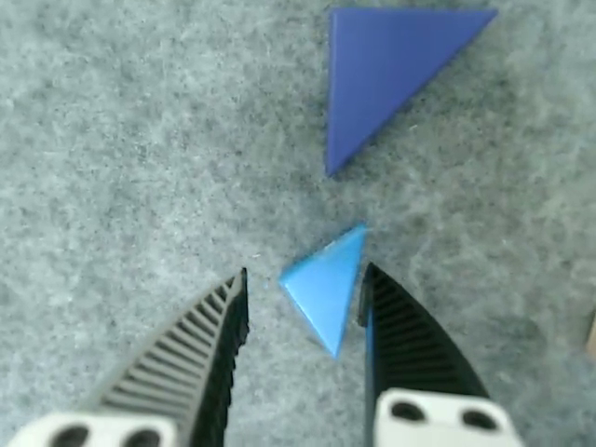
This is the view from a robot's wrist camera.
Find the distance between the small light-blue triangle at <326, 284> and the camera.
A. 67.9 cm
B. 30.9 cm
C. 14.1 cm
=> C
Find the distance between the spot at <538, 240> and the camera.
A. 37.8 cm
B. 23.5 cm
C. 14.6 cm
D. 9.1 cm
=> C
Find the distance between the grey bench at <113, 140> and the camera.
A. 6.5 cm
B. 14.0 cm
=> B
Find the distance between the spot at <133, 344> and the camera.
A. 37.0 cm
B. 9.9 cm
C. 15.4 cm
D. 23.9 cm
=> C
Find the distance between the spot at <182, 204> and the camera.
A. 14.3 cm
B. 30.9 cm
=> A
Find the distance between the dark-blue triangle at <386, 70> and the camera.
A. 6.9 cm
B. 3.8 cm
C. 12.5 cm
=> C
